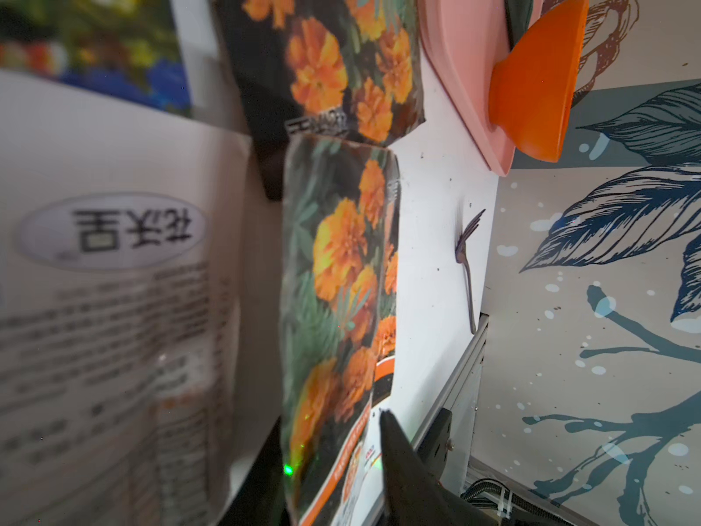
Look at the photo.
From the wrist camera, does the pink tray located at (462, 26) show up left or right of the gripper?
Pretty sure it's right.
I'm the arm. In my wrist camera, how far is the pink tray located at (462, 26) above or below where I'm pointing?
Offset is 12.4cm up.
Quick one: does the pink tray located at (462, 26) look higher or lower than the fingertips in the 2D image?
In the 2D image, the pink tray located at (462, 26) appears higher than the fingertips.
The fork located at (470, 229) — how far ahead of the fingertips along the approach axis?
It's 18.4cm.
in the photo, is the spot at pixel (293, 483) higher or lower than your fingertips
In the photo, the spot at pixel (293, 483) appears lower than the fingertips.
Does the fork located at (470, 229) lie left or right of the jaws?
The fork located at (470, 229)? right.
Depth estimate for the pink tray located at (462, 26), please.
About 17.9cm.
